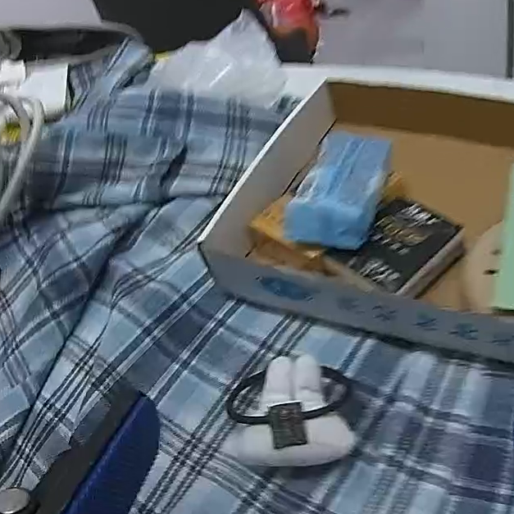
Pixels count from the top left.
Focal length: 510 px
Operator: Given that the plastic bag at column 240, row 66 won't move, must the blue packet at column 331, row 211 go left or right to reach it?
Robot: left
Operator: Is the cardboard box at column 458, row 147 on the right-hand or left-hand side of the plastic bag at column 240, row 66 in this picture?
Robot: right
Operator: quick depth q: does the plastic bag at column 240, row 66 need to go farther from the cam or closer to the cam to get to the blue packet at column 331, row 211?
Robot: closer
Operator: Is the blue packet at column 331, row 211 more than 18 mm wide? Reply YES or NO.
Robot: YES
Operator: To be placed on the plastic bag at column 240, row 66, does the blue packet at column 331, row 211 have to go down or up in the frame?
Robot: up
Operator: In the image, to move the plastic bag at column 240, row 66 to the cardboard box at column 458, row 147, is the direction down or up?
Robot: down
